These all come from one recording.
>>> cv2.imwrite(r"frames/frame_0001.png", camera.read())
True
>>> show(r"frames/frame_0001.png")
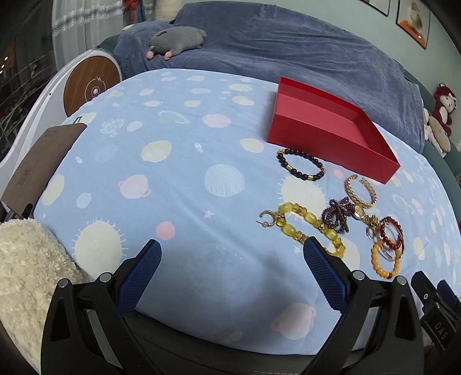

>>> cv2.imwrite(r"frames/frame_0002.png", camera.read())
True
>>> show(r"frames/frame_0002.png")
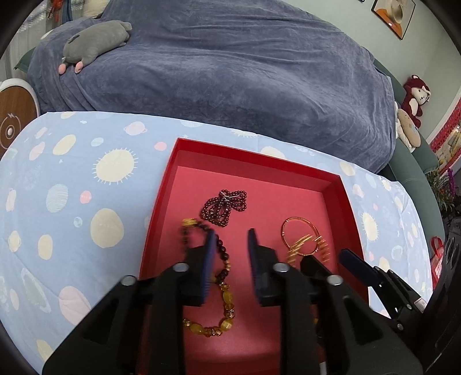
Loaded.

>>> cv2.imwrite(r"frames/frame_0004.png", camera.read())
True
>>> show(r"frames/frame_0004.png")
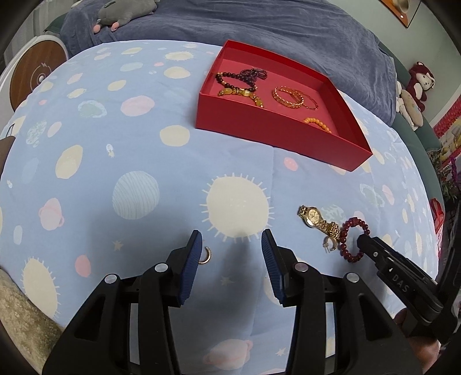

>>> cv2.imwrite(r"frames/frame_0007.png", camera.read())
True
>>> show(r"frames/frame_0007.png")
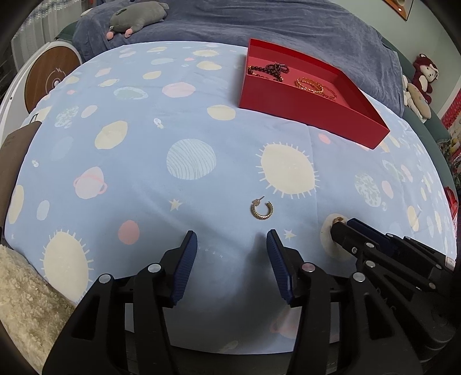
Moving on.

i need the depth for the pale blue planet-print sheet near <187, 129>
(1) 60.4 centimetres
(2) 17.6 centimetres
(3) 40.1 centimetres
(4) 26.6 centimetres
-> 2
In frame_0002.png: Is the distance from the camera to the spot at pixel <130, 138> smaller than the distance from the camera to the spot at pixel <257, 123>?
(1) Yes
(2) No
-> 1
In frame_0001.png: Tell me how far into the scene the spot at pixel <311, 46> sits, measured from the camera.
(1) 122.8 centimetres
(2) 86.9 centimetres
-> 2
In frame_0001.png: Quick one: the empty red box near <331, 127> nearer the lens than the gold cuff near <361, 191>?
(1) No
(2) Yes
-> 1
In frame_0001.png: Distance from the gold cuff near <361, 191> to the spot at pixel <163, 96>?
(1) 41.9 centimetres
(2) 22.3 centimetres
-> 1
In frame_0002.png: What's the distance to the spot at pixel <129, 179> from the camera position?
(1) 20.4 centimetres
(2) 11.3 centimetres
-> 1
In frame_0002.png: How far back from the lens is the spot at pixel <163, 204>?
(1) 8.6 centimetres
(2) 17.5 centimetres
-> 2
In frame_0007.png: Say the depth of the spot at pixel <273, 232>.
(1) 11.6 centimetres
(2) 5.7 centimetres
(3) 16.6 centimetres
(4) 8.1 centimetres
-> 1
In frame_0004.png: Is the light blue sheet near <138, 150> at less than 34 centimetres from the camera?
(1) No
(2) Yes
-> 2
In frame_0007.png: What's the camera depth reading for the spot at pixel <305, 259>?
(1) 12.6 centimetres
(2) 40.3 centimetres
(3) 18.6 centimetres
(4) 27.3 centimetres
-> 1
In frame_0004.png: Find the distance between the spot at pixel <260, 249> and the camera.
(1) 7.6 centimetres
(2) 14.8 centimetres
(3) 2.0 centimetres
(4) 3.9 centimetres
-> 2
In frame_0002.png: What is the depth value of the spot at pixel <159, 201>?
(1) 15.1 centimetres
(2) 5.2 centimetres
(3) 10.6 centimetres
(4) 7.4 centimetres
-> 1
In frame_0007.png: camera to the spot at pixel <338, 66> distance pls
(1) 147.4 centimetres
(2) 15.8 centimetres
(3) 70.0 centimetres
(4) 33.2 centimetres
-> 3
